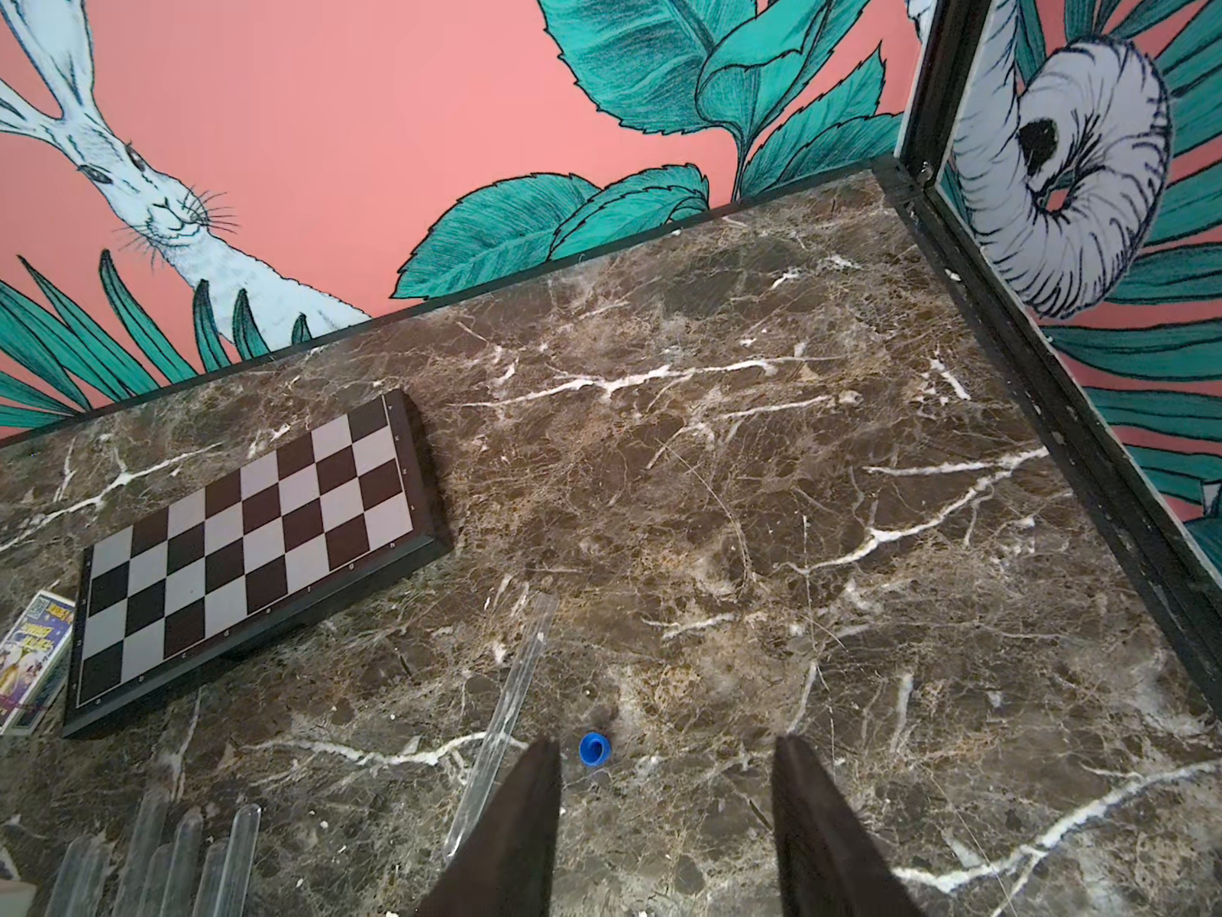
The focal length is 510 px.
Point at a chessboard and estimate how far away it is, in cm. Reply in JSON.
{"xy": [269, 545], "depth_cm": 38.8}
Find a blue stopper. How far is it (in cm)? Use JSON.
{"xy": [596, 750], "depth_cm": 30.8}
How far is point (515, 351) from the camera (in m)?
0.467
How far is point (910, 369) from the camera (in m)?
0.393
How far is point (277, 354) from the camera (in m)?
0.521
